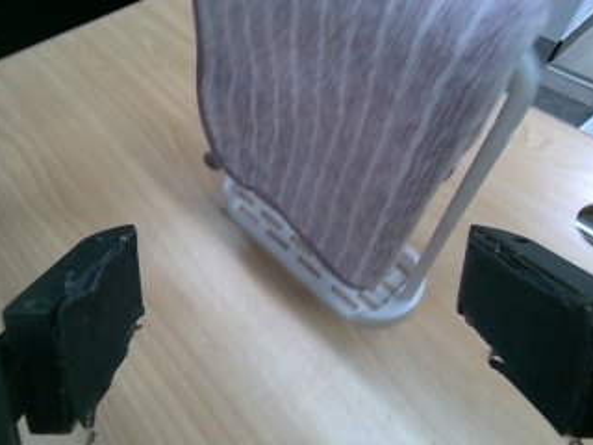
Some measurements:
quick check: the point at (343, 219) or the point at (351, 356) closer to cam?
point at (343, 219)
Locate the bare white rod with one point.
(480, 175)
